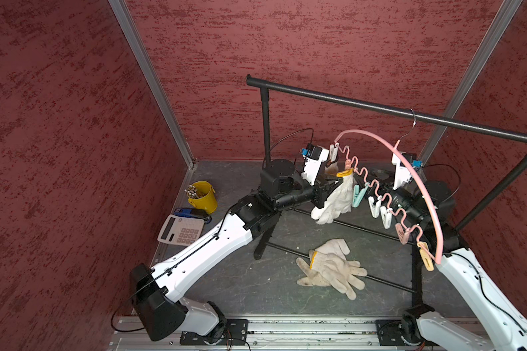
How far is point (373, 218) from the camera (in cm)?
62.6
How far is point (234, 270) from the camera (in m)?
0.880
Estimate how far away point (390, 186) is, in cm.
59.4
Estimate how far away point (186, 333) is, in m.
0.747
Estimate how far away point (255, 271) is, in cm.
87.8
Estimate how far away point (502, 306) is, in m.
0.424
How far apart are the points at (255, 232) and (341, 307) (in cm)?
49.9
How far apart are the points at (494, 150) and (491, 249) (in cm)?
34.1
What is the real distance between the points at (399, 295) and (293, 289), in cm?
36.7
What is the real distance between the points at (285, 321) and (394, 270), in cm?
43.0
